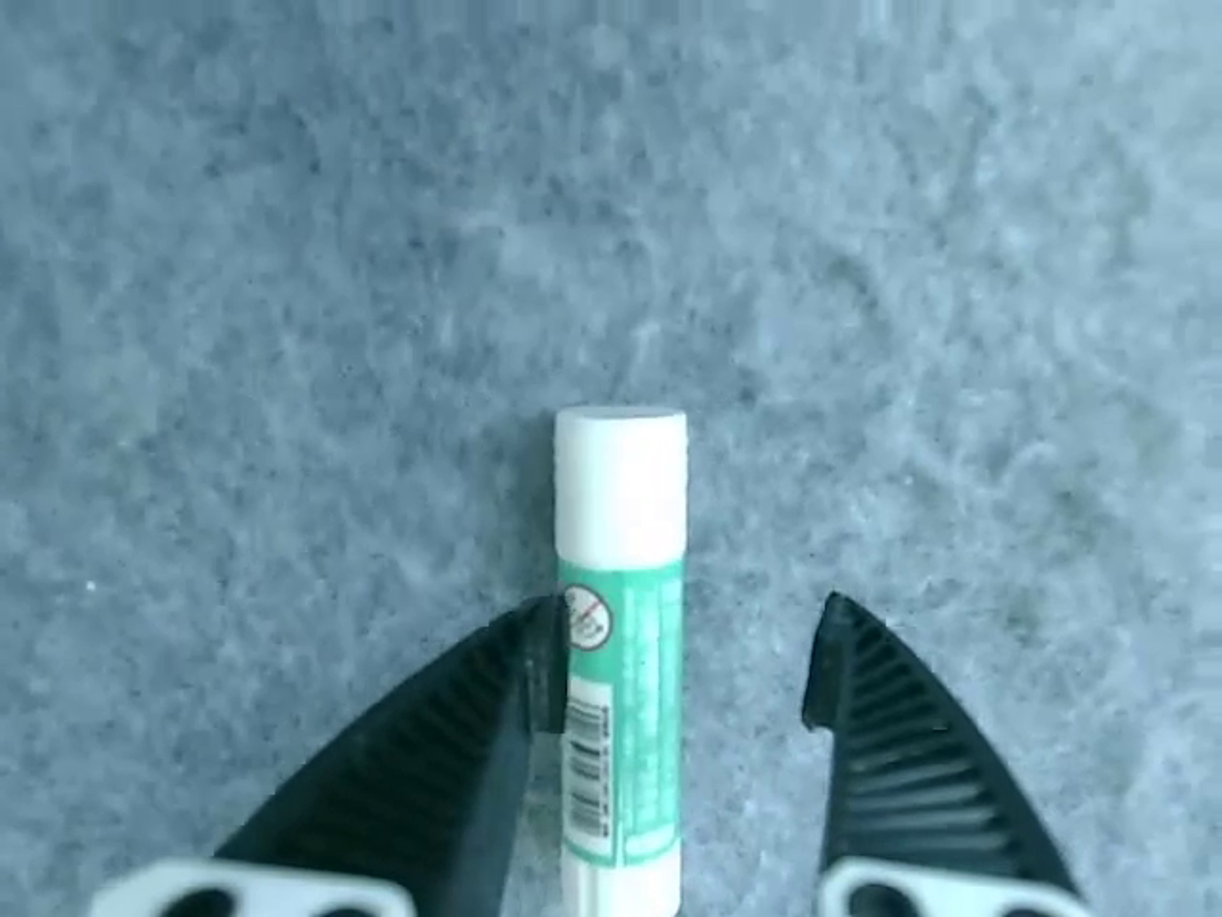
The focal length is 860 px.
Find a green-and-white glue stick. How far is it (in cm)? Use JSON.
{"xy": [621, 633], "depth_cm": 12.2}
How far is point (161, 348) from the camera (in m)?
0.132
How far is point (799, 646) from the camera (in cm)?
14.5
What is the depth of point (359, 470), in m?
0.137
